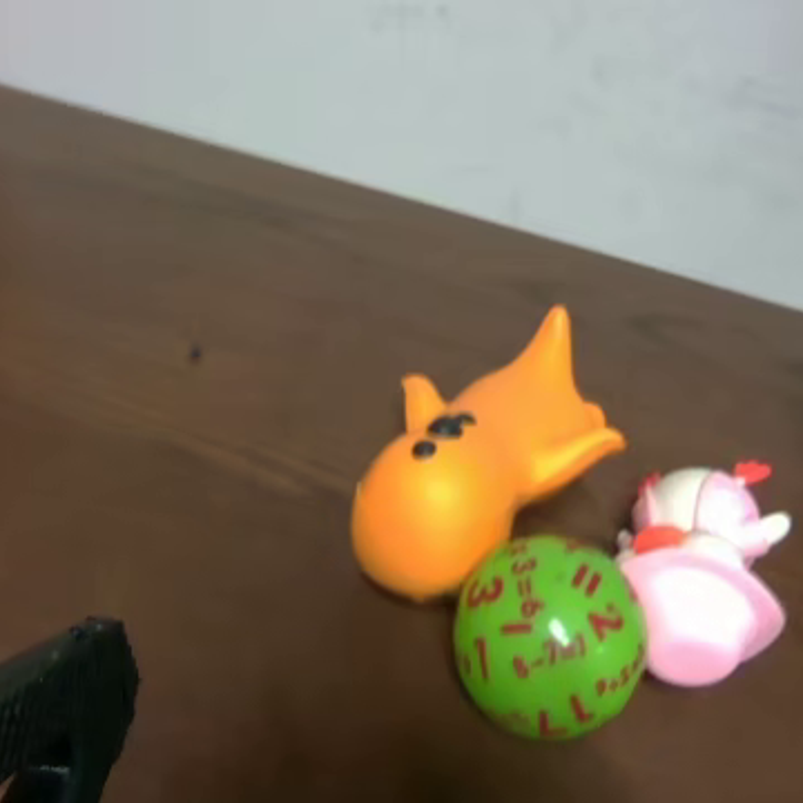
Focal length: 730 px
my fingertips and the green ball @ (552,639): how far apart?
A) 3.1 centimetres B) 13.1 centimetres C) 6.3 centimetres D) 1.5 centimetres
B) 13.1 centimetres

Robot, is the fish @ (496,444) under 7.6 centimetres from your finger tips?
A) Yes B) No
B) No

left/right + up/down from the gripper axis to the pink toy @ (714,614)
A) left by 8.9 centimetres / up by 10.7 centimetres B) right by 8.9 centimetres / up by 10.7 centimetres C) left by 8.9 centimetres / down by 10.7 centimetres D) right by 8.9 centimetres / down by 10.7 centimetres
D) right by 8.9 centimetres / down by 10.7 centimetres

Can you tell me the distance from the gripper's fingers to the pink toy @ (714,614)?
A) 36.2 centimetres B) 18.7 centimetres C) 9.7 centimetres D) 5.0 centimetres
B) 18.7 centimetres

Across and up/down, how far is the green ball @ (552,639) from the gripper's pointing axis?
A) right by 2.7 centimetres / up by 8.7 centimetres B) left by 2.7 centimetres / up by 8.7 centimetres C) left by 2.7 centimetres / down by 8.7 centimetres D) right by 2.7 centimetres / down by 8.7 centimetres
D) right by 2.7 centimetres / down by 8.7 centimetres

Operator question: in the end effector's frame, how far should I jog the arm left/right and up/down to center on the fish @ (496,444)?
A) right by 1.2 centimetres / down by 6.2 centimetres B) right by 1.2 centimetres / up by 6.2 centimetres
A) right by 1.2 centimetres / down by 6.2 centimetres

